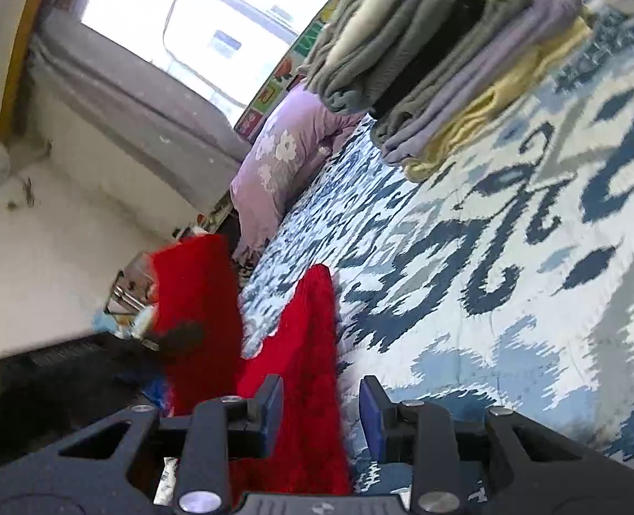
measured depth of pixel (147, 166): 201.9cm
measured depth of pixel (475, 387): 17.9cm
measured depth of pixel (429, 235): 33.6cm
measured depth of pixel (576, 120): 23.6cm
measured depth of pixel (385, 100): 43.7cm
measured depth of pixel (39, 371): 15.3cm
